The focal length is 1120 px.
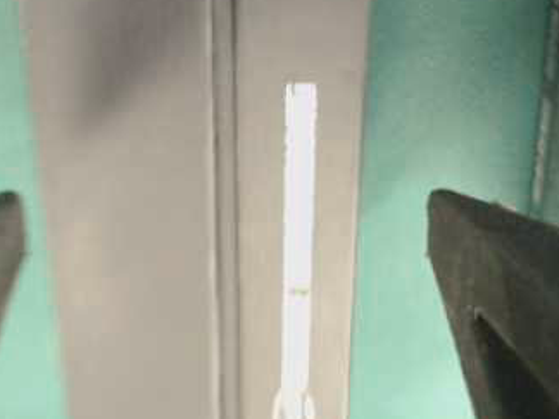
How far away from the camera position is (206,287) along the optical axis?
0.648ft

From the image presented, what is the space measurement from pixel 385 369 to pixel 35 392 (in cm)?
10.6

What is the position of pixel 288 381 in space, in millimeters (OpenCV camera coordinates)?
(2, 31, 205)

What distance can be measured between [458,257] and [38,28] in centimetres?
7.6

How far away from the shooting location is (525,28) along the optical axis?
0.265 metres

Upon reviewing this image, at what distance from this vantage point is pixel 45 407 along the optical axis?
13.51 inches

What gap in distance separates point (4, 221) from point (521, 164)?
0.167m

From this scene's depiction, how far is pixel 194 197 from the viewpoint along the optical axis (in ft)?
0.617

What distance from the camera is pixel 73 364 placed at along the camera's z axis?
0.209 metres

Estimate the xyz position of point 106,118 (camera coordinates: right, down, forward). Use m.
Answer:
(-0.028, -0.015, 0.182)

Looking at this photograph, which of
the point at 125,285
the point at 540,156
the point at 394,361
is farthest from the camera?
the point at 394,361

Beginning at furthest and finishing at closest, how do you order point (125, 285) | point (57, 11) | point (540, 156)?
1. point (540, 156)
2. point (125, 285)
3. point (57, 11)

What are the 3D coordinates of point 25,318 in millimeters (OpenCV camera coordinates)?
(-74, 32, 324)

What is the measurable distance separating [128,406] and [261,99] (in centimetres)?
6.9

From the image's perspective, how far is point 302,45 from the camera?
6.82 inches

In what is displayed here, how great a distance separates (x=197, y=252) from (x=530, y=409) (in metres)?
0.079

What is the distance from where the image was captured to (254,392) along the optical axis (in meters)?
0.207

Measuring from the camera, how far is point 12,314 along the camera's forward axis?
32.4 cm

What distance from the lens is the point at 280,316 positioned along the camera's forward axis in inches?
7.82

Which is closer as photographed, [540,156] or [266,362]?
[266,362]

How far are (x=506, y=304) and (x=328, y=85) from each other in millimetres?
60

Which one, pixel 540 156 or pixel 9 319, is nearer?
pixel 540 156
